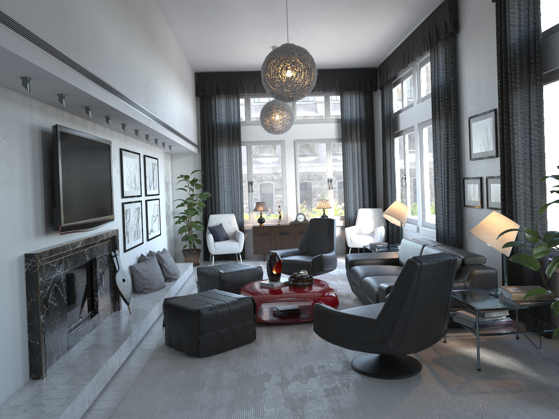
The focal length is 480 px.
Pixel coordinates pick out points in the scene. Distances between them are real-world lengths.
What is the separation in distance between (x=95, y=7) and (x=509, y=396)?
3.53 meters

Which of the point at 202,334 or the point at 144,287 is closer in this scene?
the point at 202,334

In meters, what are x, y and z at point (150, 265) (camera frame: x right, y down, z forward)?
(-1.44, 0.85, 5.43)

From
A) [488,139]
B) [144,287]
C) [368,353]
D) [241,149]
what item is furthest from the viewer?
[241,149]

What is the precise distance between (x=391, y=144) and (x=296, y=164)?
5.62ft

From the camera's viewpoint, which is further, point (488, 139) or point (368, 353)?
point (488, 139)

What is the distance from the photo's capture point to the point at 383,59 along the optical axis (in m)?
8.05

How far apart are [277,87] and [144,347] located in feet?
7.99

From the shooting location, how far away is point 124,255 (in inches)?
199

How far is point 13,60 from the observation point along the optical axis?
7.28ft

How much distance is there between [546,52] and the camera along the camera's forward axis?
3.80 metres

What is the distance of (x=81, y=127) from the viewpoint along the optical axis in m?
3.94

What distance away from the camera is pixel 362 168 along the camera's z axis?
8547mm

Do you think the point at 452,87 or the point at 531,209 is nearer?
the point at 531,209

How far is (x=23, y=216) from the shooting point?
9.59 feet

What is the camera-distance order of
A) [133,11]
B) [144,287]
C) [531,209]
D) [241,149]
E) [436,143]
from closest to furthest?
[531,209] < [133,11] < [144,287] < [436,143] < [241,149]

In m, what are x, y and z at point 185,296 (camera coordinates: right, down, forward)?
(-0.78, 0.89, 4.04)

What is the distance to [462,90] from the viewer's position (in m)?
5.36

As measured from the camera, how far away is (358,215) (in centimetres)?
845

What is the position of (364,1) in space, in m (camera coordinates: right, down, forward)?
(0.96, -2.12, 5.45)

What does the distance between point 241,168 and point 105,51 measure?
5123mm

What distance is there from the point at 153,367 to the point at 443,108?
13.8 ft

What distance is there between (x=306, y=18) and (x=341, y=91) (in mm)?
2709
